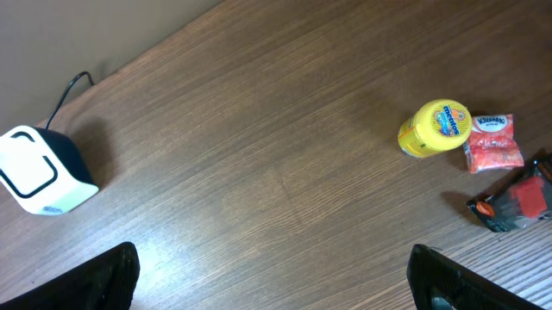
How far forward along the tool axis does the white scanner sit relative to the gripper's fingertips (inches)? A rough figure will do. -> ~11 inches
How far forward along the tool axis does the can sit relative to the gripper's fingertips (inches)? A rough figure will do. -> ~9 inches
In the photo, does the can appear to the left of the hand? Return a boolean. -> false
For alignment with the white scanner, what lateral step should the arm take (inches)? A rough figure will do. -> left 13 inches
